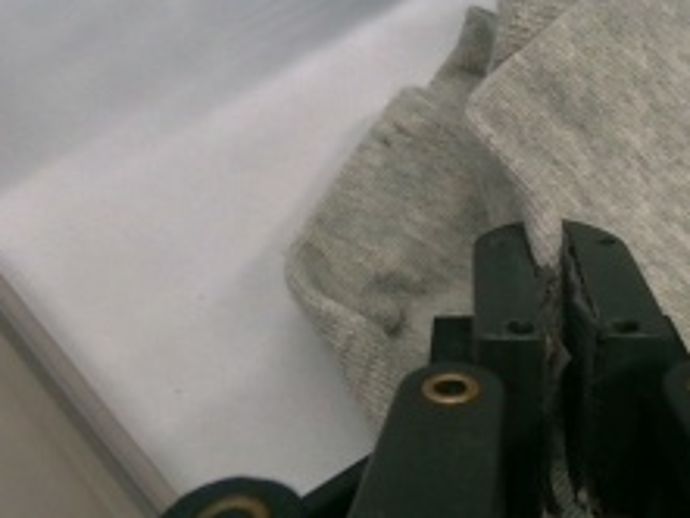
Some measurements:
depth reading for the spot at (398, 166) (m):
0.125
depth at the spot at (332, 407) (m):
0.114
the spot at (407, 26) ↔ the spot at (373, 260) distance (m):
0.078
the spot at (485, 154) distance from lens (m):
0.117
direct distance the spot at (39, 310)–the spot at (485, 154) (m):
0.083
